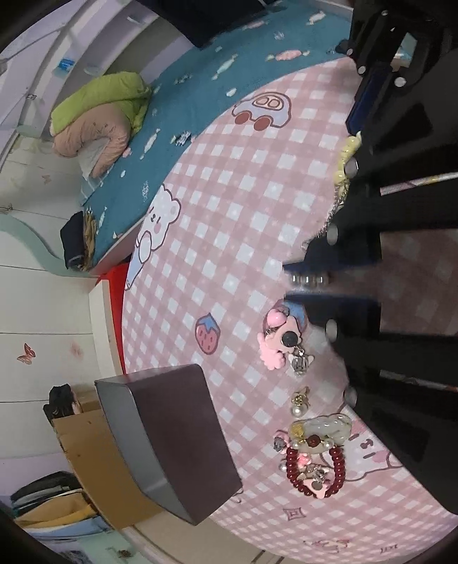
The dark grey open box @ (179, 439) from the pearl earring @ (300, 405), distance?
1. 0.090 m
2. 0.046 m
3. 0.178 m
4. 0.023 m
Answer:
1
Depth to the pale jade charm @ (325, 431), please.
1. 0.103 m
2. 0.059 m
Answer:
1
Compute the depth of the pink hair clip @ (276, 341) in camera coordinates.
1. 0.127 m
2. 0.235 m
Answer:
1
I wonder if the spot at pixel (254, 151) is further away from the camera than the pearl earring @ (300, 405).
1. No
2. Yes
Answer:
2
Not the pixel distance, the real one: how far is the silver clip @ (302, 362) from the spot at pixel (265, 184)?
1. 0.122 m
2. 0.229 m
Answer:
1
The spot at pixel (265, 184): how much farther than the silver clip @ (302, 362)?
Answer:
0.021 m.
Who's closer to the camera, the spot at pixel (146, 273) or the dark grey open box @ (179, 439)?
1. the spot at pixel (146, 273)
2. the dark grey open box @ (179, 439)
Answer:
2
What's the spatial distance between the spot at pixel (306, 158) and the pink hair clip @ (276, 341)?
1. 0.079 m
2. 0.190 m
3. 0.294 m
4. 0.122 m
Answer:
4
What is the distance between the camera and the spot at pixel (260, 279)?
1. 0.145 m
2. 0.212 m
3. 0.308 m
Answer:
1
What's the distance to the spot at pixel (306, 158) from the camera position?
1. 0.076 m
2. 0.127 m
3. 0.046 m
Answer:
2
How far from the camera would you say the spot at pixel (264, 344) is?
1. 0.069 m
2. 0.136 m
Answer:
2
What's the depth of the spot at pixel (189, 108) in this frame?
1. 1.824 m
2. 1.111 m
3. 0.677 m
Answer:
3
